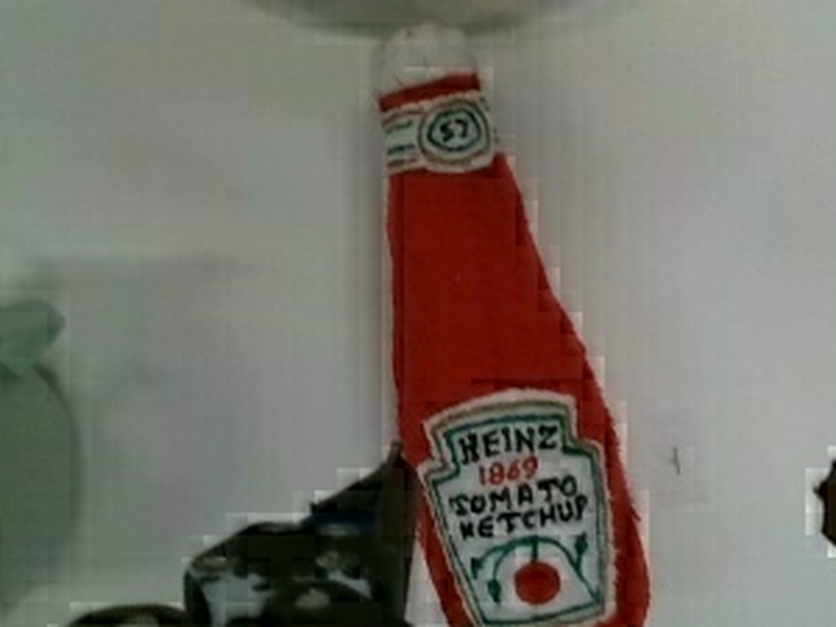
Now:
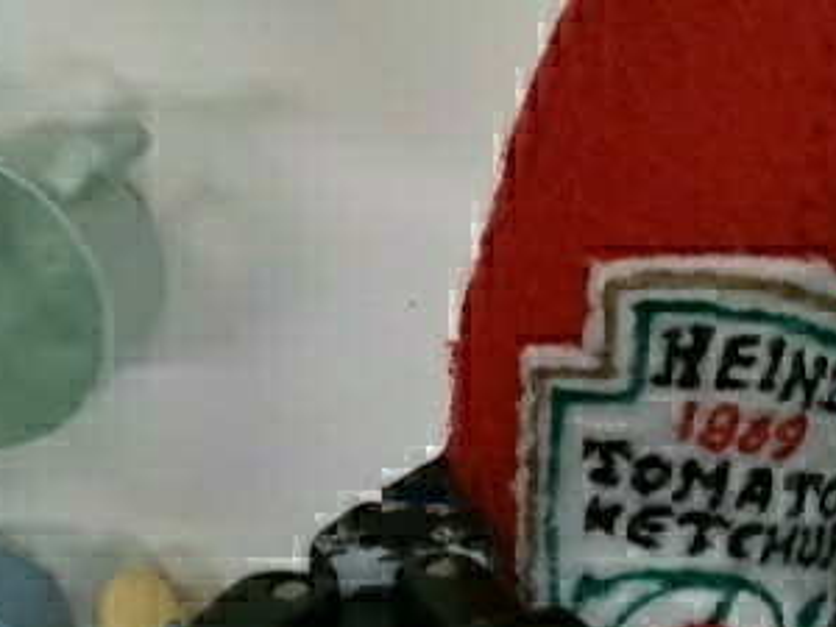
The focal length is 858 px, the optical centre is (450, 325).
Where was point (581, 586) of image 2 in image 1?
moved
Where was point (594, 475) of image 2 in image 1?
moved
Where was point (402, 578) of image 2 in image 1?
on the gripper
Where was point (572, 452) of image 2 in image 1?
moved
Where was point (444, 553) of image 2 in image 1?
on the gripper
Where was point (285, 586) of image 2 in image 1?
on the gripper
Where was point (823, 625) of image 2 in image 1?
moved
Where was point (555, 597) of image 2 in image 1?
moved
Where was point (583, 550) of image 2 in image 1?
moved
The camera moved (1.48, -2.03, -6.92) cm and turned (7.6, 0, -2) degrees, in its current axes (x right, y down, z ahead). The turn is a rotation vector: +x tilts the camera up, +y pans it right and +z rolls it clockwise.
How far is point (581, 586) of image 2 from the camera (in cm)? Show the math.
Same point in image 1: it moved, so can't triangulate
Depth by eye ≈ 11.6 cm
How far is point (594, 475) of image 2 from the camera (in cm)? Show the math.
Same point in image 1: it moved, so can't triangulate
Depth by eye ≈ 11.4 cm
